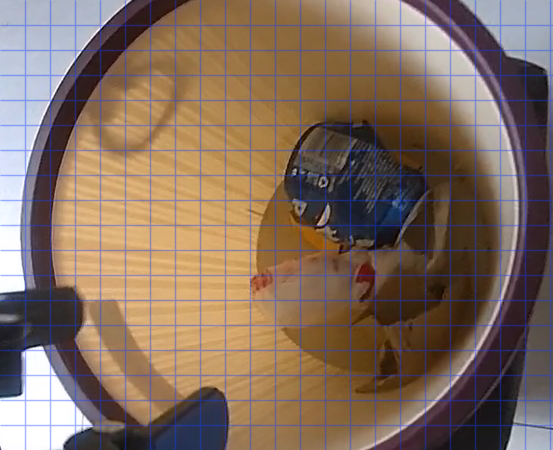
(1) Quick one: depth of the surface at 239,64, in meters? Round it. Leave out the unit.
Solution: 0.35
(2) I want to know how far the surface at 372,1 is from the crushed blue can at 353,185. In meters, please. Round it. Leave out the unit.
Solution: 0.17
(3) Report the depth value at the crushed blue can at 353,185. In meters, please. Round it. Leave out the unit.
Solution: 0.43
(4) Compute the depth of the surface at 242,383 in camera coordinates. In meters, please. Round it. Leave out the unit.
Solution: 0.37
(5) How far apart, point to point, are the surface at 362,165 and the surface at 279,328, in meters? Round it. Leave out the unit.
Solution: 0.15
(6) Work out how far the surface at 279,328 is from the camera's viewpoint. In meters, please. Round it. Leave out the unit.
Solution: 0.49
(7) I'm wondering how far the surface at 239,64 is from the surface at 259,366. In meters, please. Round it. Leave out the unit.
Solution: 0.20
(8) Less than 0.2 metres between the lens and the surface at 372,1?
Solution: nope
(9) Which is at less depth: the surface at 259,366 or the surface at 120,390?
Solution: surface at 120,390
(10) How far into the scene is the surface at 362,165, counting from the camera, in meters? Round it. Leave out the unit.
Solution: 0.42
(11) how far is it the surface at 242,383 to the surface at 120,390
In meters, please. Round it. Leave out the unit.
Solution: 0.10
